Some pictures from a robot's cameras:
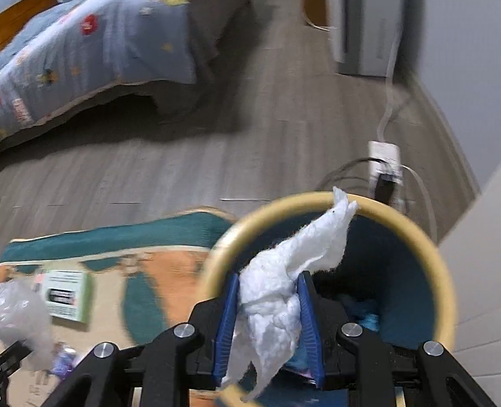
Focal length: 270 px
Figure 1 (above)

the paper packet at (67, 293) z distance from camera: 29.2cm.
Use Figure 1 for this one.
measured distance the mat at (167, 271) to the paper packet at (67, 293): 16.4cm.
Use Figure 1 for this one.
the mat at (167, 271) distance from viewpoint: 29.6cm.
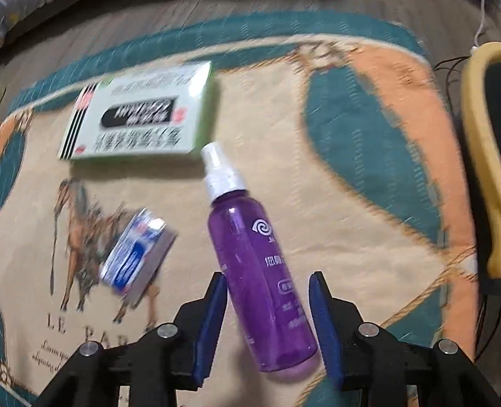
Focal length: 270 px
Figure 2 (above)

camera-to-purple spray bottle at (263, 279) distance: 10.4cm.
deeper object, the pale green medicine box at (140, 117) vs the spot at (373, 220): The pale green medicine box at (140, 117).
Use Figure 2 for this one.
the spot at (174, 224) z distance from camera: 16.4cm.
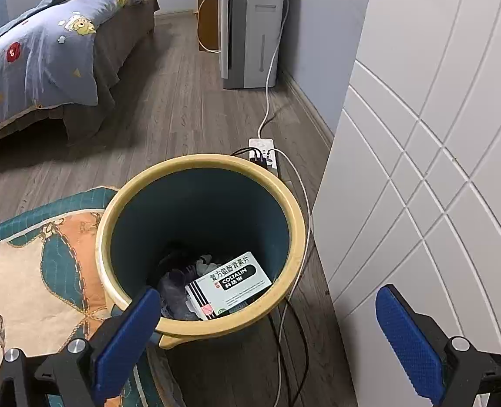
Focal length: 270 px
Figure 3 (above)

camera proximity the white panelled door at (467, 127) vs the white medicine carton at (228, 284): The white panelled door.
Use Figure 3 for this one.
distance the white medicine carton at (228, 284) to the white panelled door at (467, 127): 38.7cm.
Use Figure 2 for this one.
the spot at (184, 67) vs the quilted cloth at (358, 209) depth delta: 3.1cm.
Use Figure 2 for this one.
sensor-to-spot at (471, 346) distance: 10.3cm.
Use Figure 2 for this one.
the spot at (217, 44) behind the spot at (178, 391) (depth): 5.1cm.
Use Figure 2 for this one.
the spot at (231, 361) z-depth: 13.3cm.
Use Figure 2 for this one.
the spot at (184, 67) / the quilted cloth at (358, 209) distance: 14.9cm.
